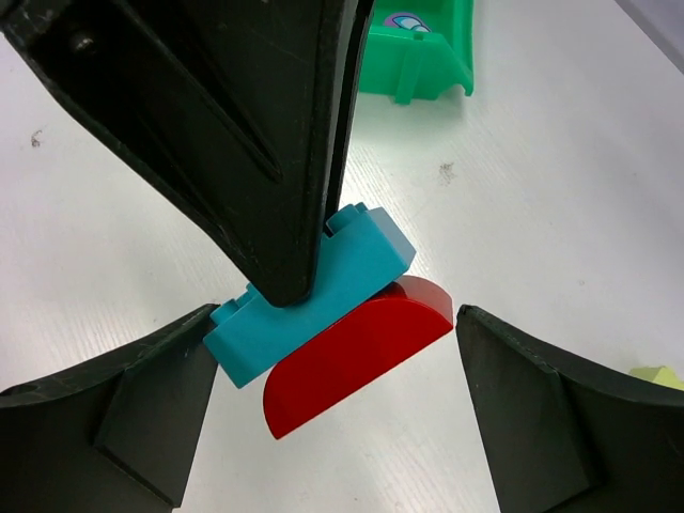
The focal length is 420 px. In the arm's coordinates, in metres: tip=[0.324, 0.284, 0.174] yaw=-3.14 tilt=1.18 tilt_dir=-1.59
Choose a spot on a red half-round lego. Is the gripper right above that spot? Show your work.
Red half-round lego: at (409, 315)
Going straight down, the gripper lands at: (338, 313)
Gap right in the picture ≈ 0.018 m
Gap up in the picture ≈ -0.008 m
Picture right, in the arm's axes = (cos(yaw), sin(yaw)) = (cos(-3.14), sin(-3.14)) = (-1.000, -0.002)
Picture up, in the arm's axes = (-sin(yaw), cos(yaw)) = (0.002, -1.000)
Move = gap right × picture right + gap up × picture up = 0.018 × (-1.000, -0.002) + (-0.008) × (0.002, -1.000) = (-0.018, 0.008) m
Goal = tip + move = (0.324, 0.284) + (-0.018, 0.008) = (0.306, 0.292) m
Length of the move = √((-0.018)² + 0.008²) = 0.01970 m
Lined up (within 0.02 m)? 0.01970 < 0.02, so yes
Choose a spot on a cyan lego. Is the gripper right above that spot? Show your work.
Cyan lego: at (367, 253)
Going straight down, the gripper lands at: (338, 313)
Gap right in the picture ≈ 0.006 m
Gap up in the picture ≈ 0.008 m
Picture right, in the arm's axes = (cos(yaw), sin(yaw)) = (cos(-3.14), sin(-3.14)) = (-1.000, -0.002)
Picture up, in the arm's axes = (-sin(yaw), cos(yaw)) = (0.002, -1.000)
Move = gap right × picture right + gap up × picture up = 0.006 × (-1.000, -0.002) + 0.008 × (0.002, -1.000) = (-0.006, -0.008) m
Goal = tip + move = (0.324, 0.284) + (-0.006, -0.008) = (0.318, 0.276) m
Length of the move = √((-0.006)² + (-0.008)²) = 0.010 m
Lined up (within 0.02 m)? 0.010 < 0.02, so yes
